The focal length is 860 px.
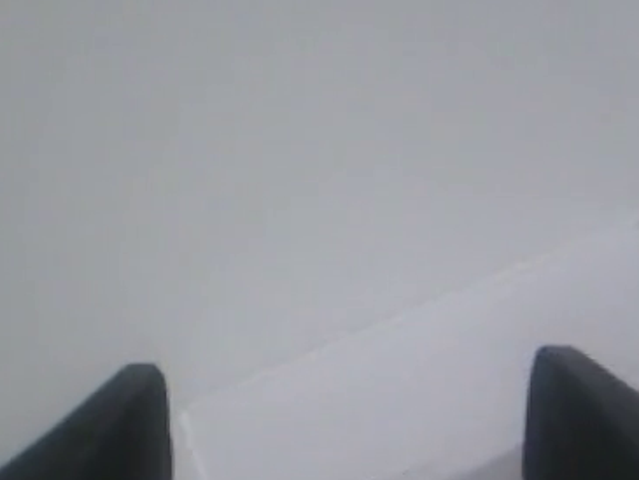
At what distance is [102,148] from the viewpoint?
1.517 ft

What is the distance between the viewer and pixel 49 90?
0.453 meters

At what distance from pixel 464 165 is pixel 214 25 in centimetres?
16.8

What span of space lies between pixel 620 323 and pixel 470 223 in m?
0.170

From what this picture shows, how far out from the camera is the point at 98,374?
0.476 metres

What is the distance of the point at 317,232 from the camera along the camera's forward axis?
0.499 metres

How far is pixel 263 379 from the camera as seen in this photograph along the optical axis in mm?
460

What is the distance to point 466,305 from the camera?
466 mm

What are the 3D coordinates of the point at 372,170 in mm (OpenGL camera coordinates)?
(31, 40, -500)

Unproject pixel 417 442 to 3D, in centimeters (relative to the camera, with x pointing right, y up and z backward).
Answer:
(3.4, -6.9, -29.6)

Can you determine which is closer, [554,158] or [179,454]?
[179,454]

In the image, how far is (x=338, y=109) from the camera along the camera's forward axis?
1.605ft

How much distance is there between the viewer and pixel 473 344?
396 mm

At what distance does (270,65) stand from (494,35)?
0.444ft

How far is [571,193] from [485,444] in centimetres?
29.1

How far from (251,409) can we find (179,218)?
122 millimetres

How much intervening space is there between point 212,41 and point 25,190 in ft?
0.415

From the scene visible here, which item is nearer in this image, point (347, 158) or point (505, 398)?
point (505, 398)

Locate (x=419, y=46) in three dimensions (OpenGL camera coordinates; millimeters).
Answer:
(58, 112, -495)

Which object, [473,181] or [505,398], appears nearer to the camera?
[505,398]

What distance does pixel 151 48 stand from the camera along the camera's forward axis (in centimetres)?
46.2
